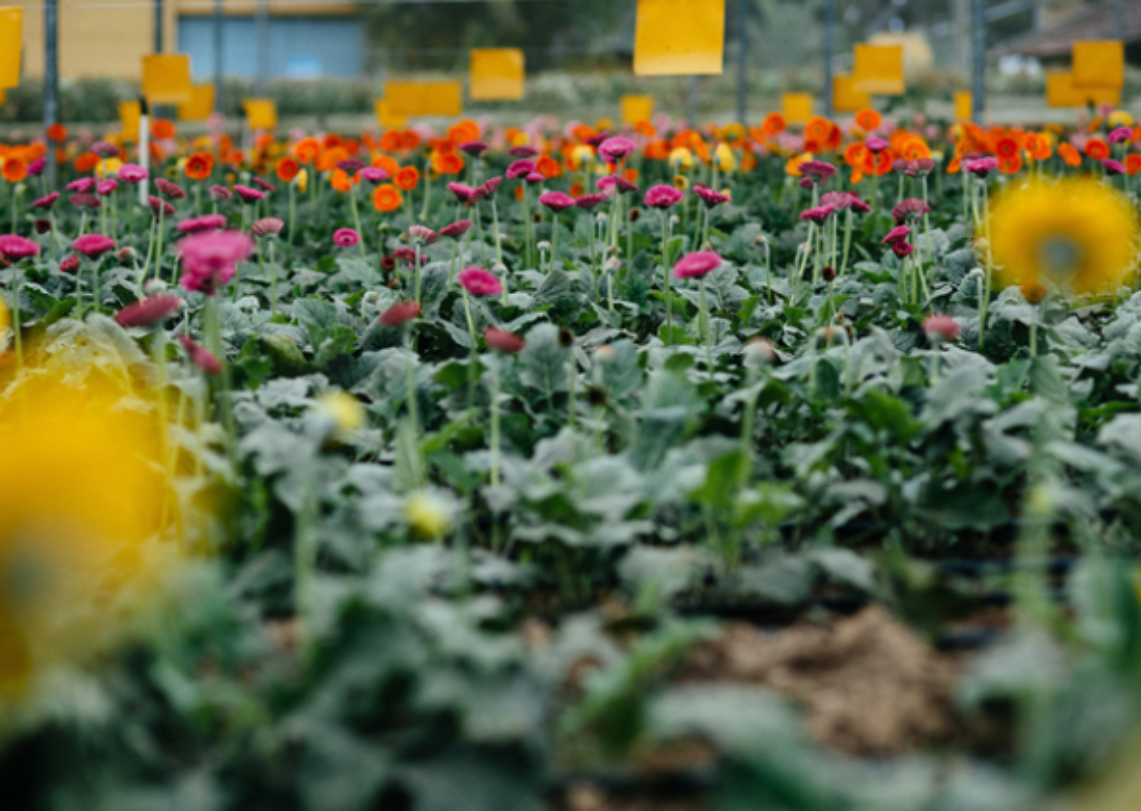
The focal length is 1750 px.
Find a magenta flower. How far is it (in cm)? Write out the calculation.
Pixel: (211, 259)
Endpoints: (180, 280), (250, 238)
Span in pixels = √((250 − 180)² + (280 − 238)²) = 82 px
Physical span ≈ 9.0 cm
Distance = focal length × physical span ÷ span in pixels = 1750 × 9.0 ÷ 82 = 192.1 cm
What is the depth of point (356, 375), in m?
2.469
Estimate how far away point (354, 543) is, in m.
1.800
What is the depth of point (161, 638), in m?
1.617
